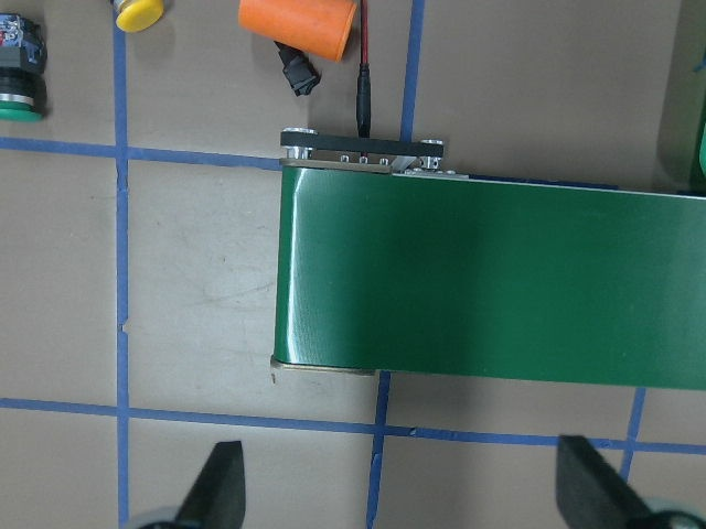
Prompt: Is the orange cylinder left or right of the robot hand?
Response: Left

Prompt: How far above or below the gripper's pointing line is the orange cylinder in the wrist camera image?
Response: Up by 20.7 cm

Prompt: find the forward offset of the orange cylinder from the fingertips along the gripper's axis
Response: About 23.9 cm

